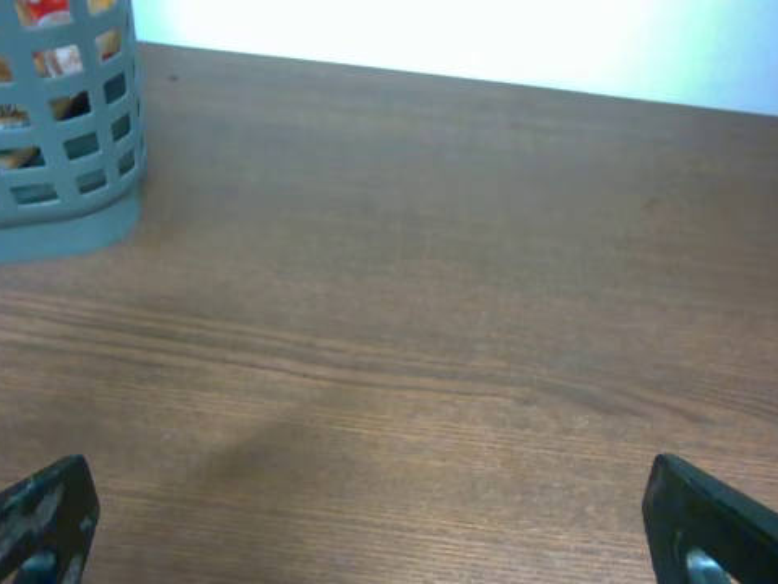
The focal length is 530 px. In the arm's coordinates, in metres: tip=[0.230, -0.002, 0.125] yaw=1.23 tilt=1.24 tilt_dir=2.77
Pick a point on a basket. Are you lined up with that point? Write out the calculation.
Basket: at (8, 227)
Going straight down, the gripper lands: below the picture
Gap right in the picture ≈ -0.202 m
Gap up in the picture ≈ 0.194 m
Picture right, in the arm's axes = (cos(yaw), sin(yaw)) = (cos(1.23), sin(1.23)) = (0.334, 0.942)
Picture up, in the arm's axes = (-sin(yaw), cos(yaw)) = (-0.942, 0.334)
Move = gap right * picture right + gap up * picture up = -0.202 * (0.334, 0.942) + 0.194 * (-0.942, 0.334) = (-0.250, -0.125) m
Target = tip + move = (0.230, -0.002) + (-0.250, -0.125) = (-0.020, -0.127) m
Distance to move = sqrt((-0.250)^2 + (-0.125)^2) = 0.280 m
Lined up (within 0.02 m)? 0.280 >= 0.02, so no
